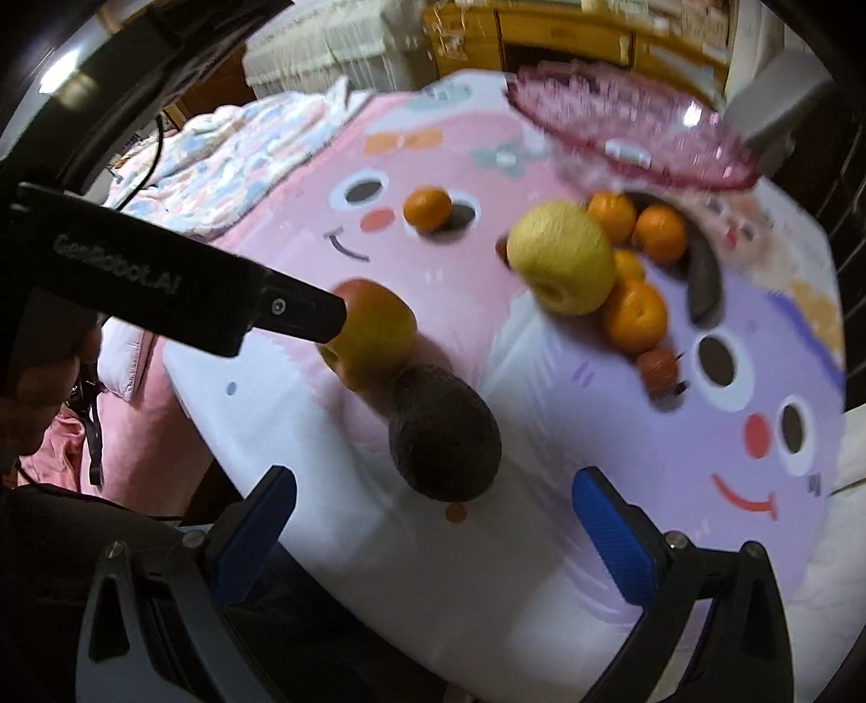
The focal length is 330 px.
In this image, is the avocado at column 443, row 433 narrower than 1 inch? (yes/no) no
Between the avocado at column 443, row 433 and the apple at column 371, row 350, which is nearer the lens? avocado
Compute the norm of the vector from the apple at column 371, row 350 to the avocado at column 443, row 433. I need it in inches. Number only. 2.4
